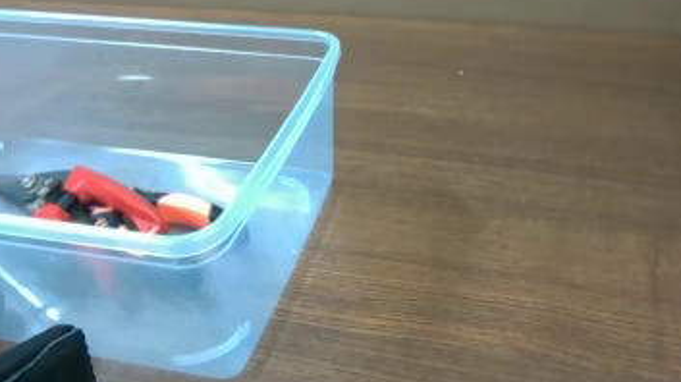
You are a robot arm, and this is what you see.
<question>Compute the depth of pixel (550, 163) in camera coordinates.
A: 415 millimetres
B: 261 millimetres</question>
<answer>A</answer>
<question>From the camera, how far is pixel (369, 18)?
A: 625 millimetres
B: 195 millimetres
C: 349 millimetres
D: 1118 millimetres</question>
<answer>A</answer>
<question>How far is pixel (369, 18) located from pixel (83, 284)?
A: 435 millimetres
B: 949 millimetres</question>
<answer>A</answer>
